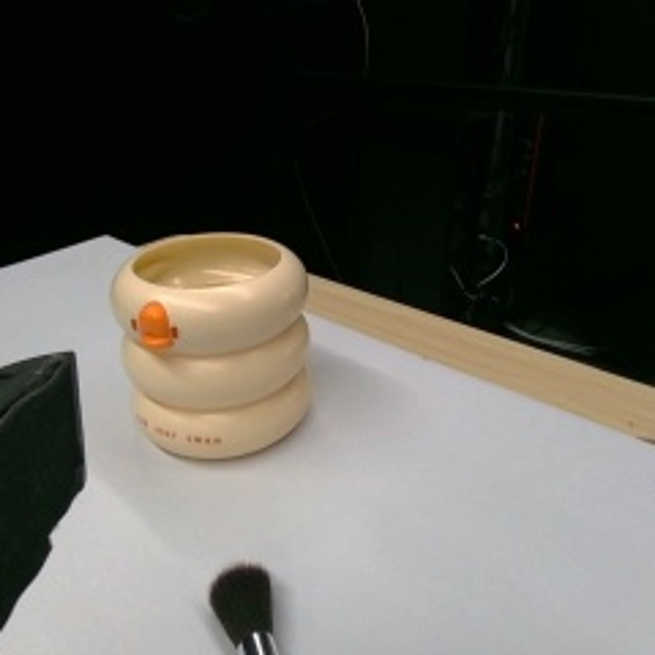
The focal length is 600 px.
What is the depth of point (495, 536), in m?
0.27
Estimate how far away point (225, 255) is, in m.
0.35
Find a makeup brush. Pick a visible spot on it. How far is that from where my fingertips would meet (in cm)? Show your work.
Where the fingertips would meet: at (357, 361), depth ≈ 11.2 cm
Makeup brush: at (241, 588), depth ≈ 22.7 cm
Forward = object depth − fingertip depth = 22.7 − 11.2 = 11.5 cm
Right of the fingertips ≈ -3.5 cm
Down from the fingertips ≈ 9.4 cm
Distance = √(forward² + right² + down²) = √(11.5² + (-3.5)² + 9.4²) = 15.3 cm
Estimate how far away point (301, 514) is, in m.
0.28
